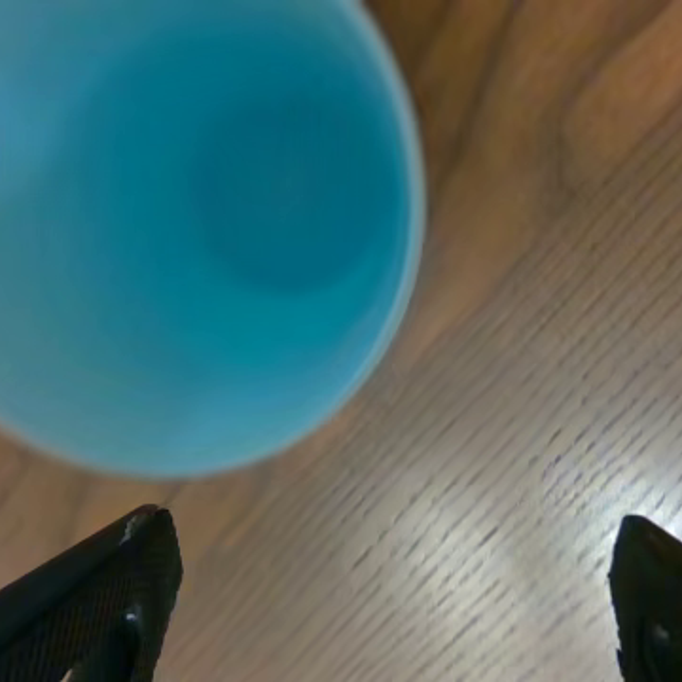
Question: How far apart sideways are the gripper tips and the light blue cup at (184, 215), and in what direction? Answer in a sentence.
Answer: The lateral offset of the light blue cup at (184, 215) from the gripper fingertips is 5.2 cm left.

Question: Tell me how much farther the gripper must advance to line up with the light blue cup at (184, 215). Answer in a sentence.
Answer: The approach depth from the fingertips to the light blue cup at (184, 215) is about 8.2 cm.

